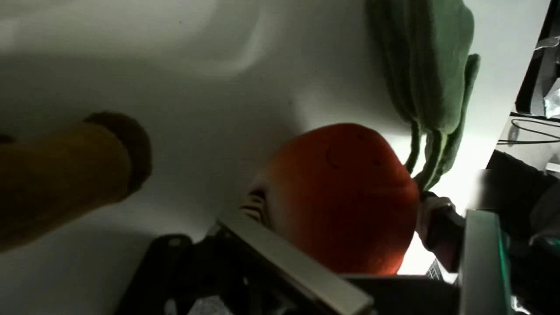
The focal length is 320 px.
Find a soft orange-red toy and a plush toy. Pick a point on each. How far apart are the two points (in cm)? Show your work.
Soft orange-red toy: at (335, 183), depth ≈ 13.4 cm
Plush toy: at (72, 171), depth ≈ 9.0 cm
Gap in the image plane ≈ 8.1 cm
Depth gap = 13.4 − 9.0 = 4.4 cm
Total distance = √(gap in the image plane² + depth gap²) = √(8.1² + 4.4²) = 9.2 cm
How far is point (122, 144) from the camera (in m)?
0.110
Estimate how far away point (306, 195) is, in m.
0.134
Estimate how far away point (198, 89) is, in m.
0.138
